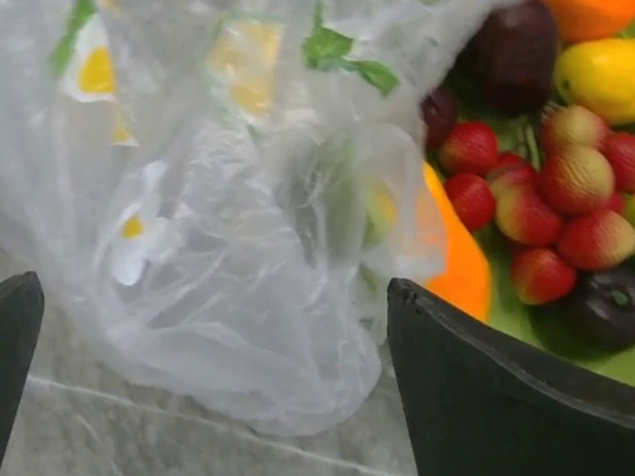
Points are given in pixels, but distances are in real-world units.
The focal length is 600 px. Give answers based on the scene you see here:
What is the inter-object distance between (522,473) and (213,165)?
14.6 centimetres

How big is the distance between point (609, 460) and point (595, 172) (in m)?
0.310

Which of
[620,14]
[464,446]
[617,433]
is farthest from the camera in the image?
[620,14]

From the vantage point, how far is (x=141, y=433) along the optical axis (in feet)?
0.990

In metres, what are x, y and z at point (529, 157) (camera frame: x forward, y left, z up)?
(0.426, -0.140, 0.055)

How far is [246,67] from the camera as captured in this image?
0.724 ft

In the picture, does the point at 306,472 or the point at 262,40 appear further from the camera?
the point at 306,472

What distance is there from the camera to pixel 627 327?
395mm

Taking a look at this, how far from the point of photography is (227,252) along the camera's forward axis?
0.204 metres

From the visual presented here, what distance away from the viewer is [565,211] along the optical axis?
0.364 metres

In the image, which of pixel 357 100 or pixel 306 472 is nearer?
pixel 357 100

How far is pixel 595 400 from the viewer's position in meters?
0.081

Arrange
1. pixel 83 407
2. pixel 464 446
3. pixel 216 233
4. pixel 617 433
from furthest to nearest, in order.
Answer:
pixel 83 407 → pixel 216 233 → pixel 464 446 → pixel 617 433

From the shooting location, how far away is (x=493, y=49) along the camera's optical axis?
0.377 metres

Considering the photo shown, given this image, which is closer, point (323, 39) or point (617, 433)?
point (617, 433)

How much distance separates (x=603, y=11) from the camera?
441 millimetres

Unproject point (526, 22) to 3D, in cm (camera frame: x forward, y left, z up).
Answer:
(37.9, -12.4, 13.1)

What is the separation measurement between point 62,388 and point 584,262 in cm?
29.9

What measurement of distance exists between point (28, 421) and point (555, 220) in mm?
309

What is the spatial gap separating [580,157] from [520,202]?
1.65 inches

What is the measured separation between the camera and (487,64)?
14.98 inches

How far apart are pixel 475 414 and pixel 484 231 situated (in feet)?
1.103

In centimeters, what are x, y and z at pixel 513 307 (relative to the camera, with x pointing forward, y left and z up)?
(43.0, -13.0, -4.7)
